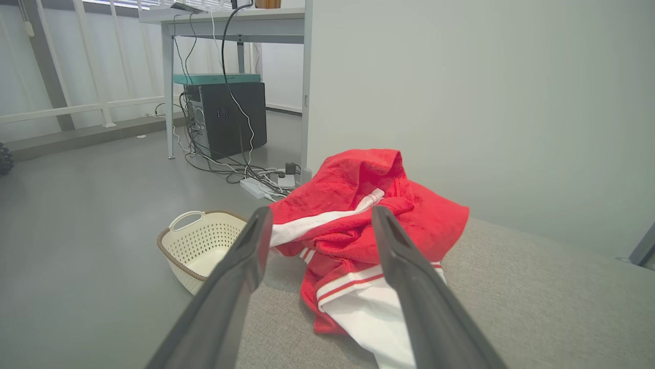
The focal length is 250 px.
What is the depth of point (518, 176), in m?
0.65
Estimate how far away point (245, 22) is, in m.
0.95
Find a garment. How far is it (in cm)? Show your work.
Location: (321, 216)
Edges: (325, 333), (391, 150)
Span in pixels = √((391 - 325)² + (333 - 150)²) = 195 px
Physical span ≈ 19.8 cm
Distance = focal length · physical span / span in pixels = 250 · 19.8 / 195 = 25.4 cm
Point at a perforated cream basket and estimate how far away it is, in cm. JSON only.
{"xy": [187, 241], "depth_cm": 78.0}
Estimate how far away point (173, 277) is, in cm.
76.8
